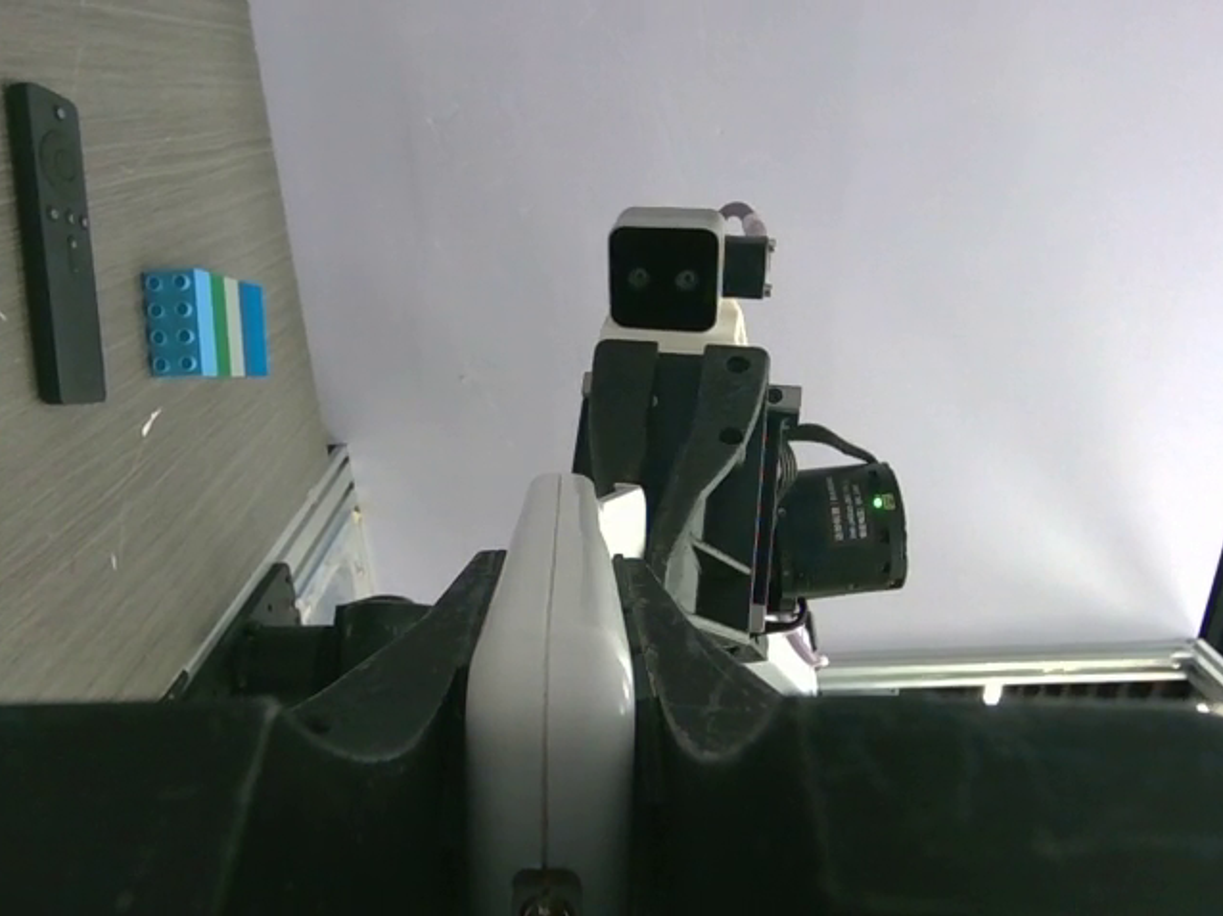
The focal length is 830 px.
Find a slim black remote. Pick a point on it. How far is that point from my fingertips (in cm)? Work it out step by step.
Where the fingertips would meet: pixel (551, 564), depth: about 14.9 cm
Slim black remote: pixel (41, 115), depth: about 38.6 cm
Forward = object depth - fingertip depth = 38.6 - 14.9 = 23.7 cm
Right of the fingertips: about -24.6 cm
Down from the fingertips: about -18.2 cm
Distance = sqrt(forward^2 + right^2 + down^2) = sqrt(23.7^2 + (-24.6)^2 + (-18.2)^2) = 38.7 cm
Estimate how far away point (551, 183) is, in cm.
74.1
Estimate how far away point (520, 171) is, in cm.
73.5
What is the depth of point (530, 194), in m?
0.74
